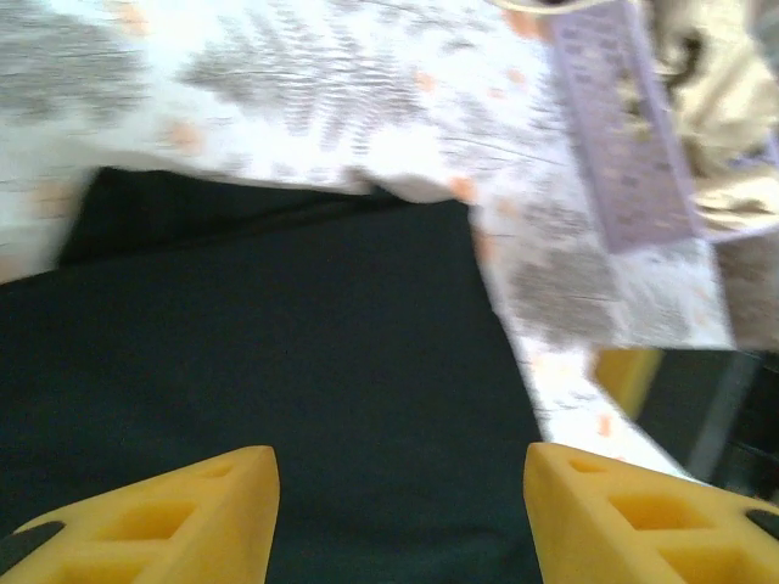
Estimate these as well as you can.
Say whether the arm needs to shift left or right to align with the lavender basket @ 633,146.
Right
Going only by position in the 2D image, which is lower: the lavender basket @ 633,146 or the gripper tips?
The gripper tips
